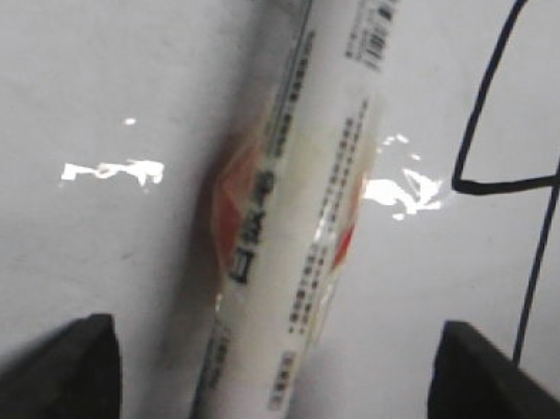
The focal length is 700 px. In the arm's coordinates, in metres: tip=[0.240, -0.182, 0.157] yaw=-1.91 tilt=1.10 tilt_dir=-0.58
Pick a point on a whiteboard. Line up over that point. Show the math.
Whiteboard: at (57, 32)
Going straight down, the gripper lands at: (275, 368)
Gap right in the image ≈ -0.048 m
Gap up in the image ≈ 0.041 m
Image right, in the arm's axes = (cos(yaw), sin(yaw)) = (cos(-1.91), sin(-1.91)) = (-0.333, -0.943)
Image up, in the arm's axes = (-sin(yaw), cos(yaw)) = (0.943, -0.333)
Move = gap right × image right + gap up × image up = -0.048 × (-0.333, -0.943) + 0.041 × (0.943, -0.333) = (0.055, 0.032) m
New position = tip + move = (0.240, -0.182) + (0.055, 0.032) = (0.295, -0.150) m
Length of the move = √(0.055² + 0.032²) = 0.064 m
Lined up already (within 0.02 m)? 0.064 ≥ 0.02, so no
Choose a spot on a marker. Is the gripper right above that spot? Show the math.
Marker: at (295, 181)
Going straight down, the gripper lands at: (275, 368)
Gap right in the image ≈ -0.007 m (as if seen from straight overhead; perspective puts the point's pixel right of the landing spot)
Gap up in the image ≈ 0.023 m
Image right, in the arm's axes = (cos(yaw), sin(yaw)) = (cos(-1.91), sin(-1.91)) = (-0.333, -0.943)
Image up, in the arm's axes = (-sin(yaw), cos(yaw)) = (0.943, -0.333)
Move = gap right × image right + gap up × image up = -0.007 × (-0.333, -0.943) + 0.023 × (0.943, -0.333) = (0.024, -0.001) m
New position = tip + move = (0.240, -0.182) + (0.024, -0.001) = (0.264, -0.183) m
Length of the move = √(0.024² + (-0.001)²) = 0.024 m
Lined up (within 0.02 m)? 0.024 ≥ 0.02, so no
